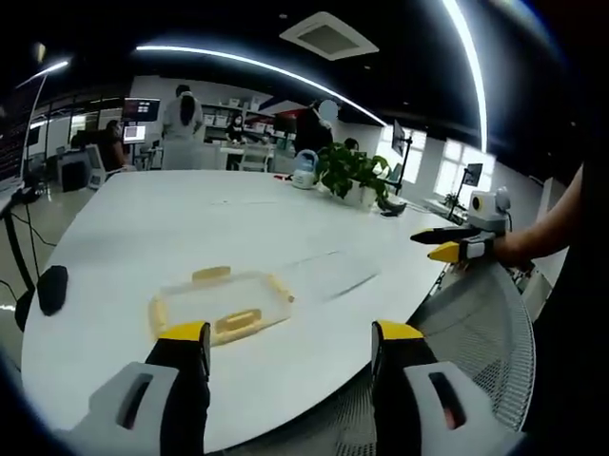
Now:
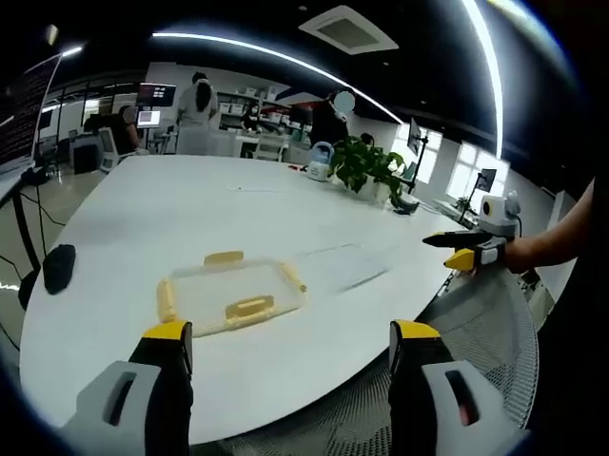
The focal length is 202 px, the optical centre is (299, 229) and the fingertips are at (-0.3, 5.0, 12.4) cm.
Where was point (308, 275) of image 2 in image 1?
[296, 285]
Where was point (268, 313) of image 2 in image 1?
[257, 325]
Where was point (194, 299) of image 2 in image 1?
[185, 315]
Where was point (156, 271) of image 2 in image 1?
[146, 288]
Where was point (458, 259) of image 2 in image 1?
[441, 252]
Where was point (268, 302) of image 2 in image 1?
[256, 315]
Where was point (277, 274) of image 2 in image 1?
[264, 286]
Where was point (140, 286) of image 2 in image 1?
[132, 305]
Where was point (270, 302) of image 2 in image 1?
[258, 315]
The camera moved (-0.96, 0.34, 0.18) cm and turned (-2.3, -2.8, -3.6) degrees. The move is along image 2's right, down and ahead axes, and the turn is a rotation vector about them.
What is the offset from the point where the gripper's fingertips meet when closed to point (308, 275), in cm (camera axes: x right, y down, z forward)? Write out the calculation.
In image 1: (296, 285)
Lens distortion: small
With the camera's turn undone = (296, 285) rotated by (2.3, 2.8, 3.6) degrees = (303, 276)
Shift in x = 303 - 308 = -5 px, too small to triangulate
Estimated depth ≈ 32.8 cm
Right of the camera ≈ 1.5 cm
Down from the camera ≈ 7.7 cm
From the fingertips = (right, down, depth) - fingertips = (1.5, 7.7, 32.8) - (-0.3, 5.0, 12.4) = (1.8, 2.7, 20.4) cm
Between the fingers? no
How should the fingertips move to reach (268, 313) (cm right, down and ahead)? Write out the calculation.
In image 1: (257, 325)
Lens distortion: small
With the camera's turn undone = (257, 325) rotated by (2.3, 2.8, 3.6) degrees = (262, 312)
Shift in x = 262 - 268 = -6 px, too small to triangulate
Estimated depth ≈ 23.0 cm
Right of the camera ≈ -3.8 cm
Down from the camera ≈ 10.2 cm
From the fingertips = (right, down, depth) - fingertips = (-3.8, 10.2, 23.0) - (-0.3, 5.0, 12.4) = (-3.5, 5.2, 10.6) cm
Between the fingers? no
